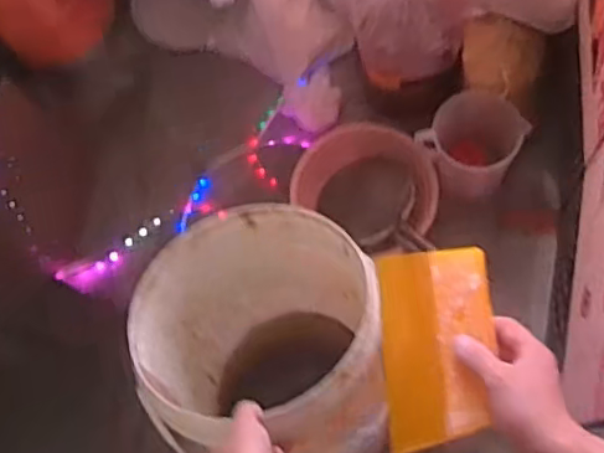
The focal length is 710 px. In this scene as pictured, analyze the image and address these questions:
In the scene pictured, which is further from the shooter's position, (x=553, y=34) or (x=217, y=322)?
(x=553, y=34)

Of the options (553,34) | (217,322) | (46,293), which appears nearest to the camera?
(217,322)

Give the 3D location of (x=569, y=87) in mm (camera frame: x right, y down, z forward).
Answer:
(645, -334, 1634)

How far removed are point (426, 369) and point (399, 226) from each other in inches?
39.76

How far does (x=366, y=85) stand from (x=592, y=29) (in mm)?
635

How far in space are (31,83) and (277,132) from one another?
595 millimetres

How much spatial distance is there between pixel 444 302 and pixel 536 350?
0.322ft

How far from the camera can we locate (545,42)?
1.617 m

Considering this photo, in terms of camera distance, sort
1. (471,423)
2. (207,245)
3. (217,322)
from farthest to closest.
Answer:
(217,322) > (207,245) > (471,423)

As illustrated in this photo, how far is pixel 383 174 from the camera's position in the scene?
170.7cm

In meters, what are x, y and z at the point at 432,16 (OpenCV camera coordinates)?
(0.285, -0.459, 1.502)

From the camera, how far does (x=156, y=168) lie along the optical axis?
77.21 inches

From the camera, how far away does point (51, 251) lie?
5.934 feet

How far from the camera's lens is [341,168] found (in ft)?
5.640

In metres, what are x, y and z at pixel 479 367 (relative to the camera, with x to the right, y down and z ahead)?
(0.160, 0.126, 0.632)

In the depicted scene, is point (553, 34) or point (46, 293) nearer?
point (553, 34)

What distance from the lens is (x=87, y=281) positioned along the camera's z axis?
1825mm

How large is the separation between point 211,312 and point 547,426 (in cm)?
61.0

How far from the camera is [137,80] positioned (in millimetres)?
1916

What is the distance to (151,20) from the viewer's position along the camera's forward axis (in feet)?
6.140

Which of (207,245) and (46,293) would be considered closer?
(207,245)

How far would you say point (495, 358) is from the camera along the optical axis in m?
0.631

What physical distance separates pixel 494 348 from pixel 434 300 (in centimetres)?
7.3
